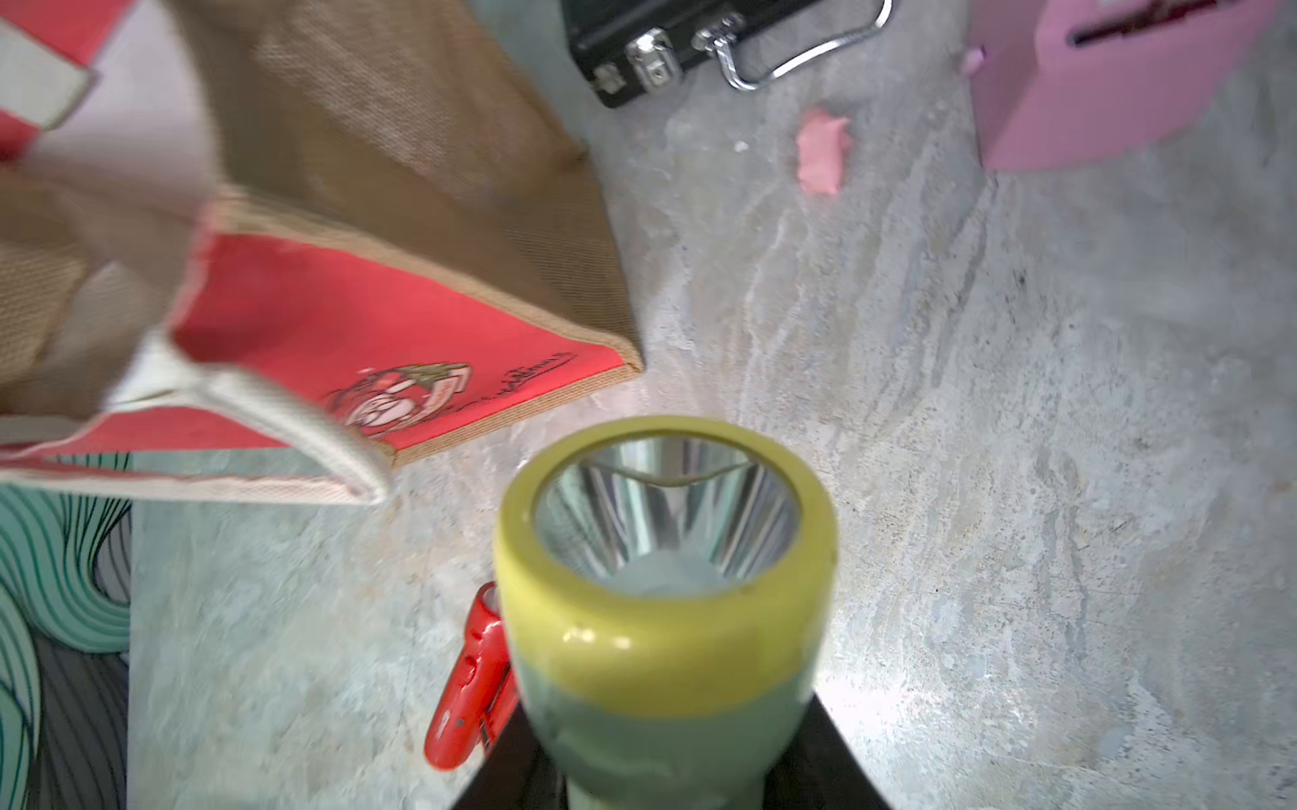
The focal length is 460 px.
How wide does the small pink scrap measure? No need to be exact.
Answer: 3 centimetres
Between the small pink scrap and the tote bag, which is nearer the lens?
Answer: the tote bag
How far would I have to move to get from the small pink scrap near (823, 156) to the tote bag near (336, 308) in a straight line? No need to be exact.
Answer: 27 centimetres
